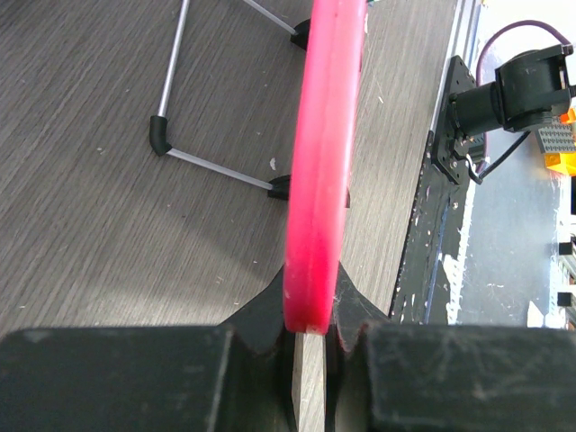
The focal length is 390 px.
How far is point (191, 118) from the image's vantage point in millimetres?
284

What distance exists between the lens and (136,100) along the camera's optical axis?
0.853 ft

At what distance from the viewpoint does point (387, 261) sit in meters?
0.407

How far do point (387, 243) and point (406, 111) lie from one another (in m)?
0.173

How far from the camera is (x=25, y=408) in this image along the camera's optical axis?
0.103ft

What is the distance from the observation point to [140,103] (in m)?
0.262

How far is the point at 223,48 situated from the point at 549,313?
0.755 meters

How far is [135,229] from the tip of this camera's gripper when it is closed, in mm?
145

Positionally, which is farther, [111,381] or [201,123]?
[201,123]

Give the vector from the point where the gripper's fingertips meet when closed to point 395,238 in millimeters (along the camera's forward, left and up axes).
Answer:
(272, -110, -5)

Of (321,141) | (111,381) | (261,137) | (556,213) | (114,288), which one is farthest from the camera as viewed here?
(556,213)

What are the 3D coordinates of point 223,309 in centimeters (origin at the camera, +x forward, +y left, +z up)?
(28.0, 4.5, -6.6)

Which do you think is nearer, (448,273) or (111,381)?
(111,381)

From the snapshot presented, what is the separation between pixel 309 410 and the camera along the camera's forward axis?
0.096 metres

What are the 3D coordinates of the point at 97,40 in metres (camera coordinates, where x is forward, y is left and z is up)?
(0.249, 0.117, 0.109)

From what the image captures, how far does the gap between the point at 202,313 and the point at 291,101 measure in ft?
0.643

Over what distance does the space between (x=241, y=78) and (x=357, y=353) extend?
1.020 ft

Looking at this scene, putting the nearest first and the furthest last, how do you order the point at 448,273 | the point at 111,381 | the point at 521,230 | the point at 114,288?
1. the point at 111,381
2. the point at 114,288
3. the point at 448,273
4. the point at 521,230

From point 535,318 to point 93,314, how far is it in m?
0.710

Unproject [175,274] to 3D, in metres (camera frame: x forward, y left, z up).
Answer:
(0.262, 0.073, -0.039)

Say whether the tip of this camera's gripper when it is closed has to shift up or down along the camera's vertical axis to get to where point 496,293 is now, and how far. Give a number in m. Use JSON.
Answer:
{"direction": "down", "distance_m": 0.100}

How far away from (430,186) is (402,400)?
0.485 meters

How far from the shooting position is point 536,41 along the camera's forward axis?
70.1cm

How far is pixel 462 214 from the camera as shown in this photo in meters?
0.525

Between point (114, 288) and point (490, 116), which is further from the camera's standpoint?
point (490, 116)

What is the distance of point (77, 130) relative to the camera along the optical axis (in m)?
0.236

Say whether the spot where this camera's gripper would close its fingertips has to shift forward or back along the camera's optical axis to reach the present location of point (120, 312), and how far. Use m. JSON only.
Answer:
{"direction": "forward", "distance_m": 0.089}
